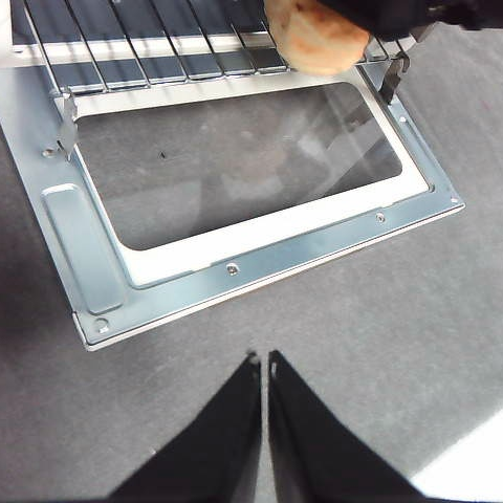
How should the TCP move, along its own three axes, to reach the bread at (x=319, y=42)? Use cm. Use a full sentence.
In the end effector's frame, the offset from the fingertips to the bread at (x=319, y=42) is 3.1 cm to the right, 8.9 cm up and 18.7 cm forward.
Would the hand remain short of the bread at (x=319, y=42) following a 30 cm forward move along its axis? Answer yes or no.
No.
